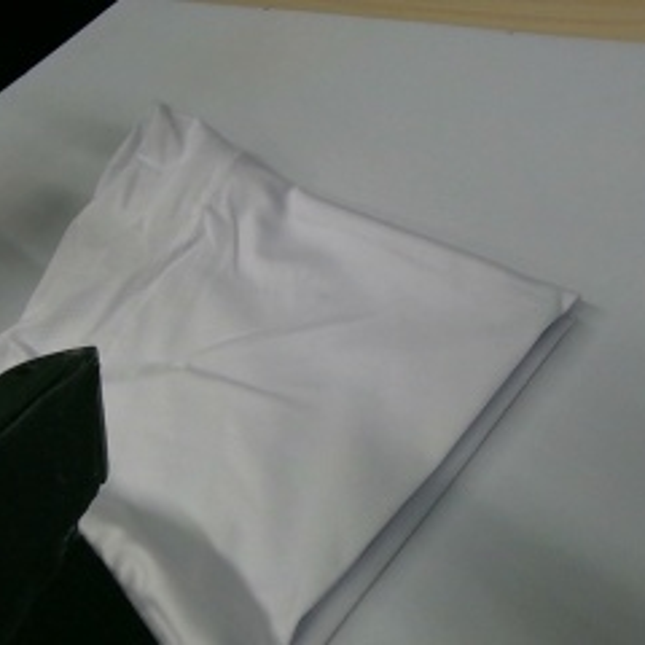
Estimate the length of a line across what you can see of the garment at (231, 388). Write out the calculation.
Real size ~ 16.1 cm
Edges: (106, 558), (360, 215)
Size in the image = sqrt((360 - 106)**2 + (558 - 215)**2) = 427 px
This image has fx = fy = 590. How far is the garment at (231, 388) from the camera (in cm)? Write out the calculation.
Depth = focal length * real size / size in the image = 590 * 16.1 / 427 = 22.2 cm
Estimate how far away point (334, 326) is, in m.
0.218
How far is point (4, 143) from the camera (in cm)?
43.3
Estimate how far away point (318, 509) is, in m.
0.179
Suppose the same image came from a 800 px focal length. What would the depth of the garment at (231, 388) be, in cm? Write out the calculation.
Depth = focal length * real size / size in the image = 800 * 16.1 / 427 = 30.2 cm
